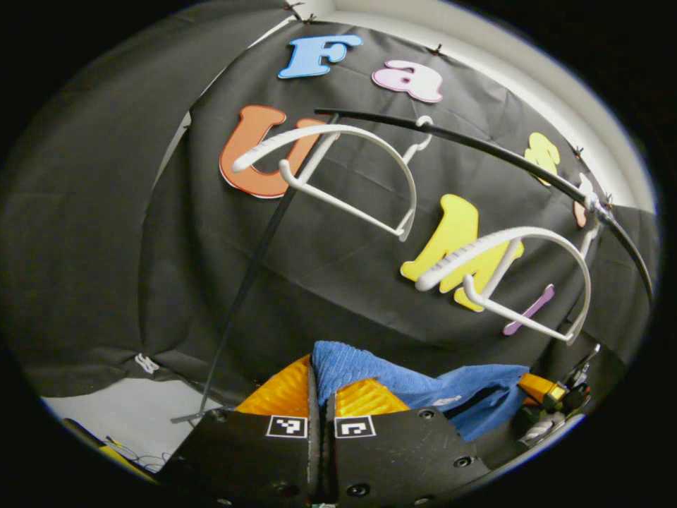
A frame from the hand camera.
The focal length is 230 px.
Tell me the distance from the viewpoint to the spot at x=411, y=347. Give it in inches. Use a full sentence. Along the camera's viewing axis, the spot at x=411, y=347 is 23in out.
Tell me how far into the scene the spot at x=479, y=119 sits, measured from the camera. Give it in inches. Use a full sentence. Seen from the camera, the spot at x=479, y=119 lies at a depth of 18in.
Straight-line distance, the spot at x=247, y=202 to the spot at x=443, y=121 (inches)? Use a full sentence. Going straight from the spot at x=247, y=202 to the spot at x=443, y=121 covers 23in.
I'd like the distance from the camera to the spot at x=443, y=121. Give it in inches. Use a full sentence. The range from the camera to the spot at x=443, y=121 is 19in.
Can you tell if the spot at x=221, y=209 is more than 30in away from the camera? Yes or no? No.
